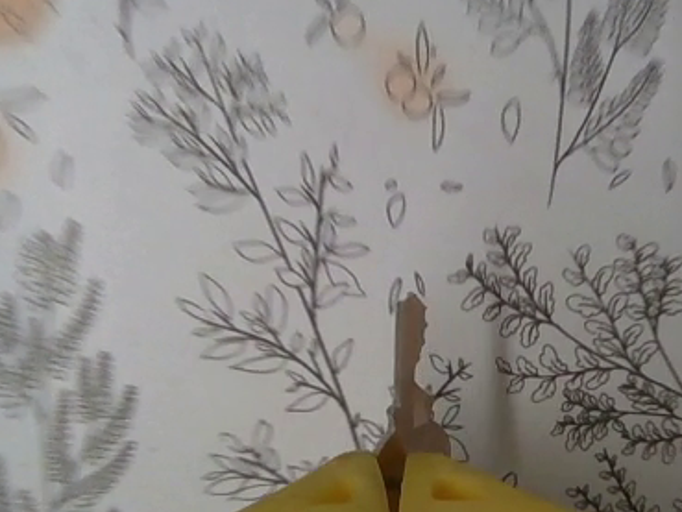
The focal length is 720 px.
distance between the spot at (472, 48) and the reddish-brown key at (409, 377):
5 cm
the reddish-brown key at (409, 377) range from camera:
12 cm
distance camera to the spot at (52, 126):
12 cm
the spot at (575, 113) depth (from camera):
11 cm
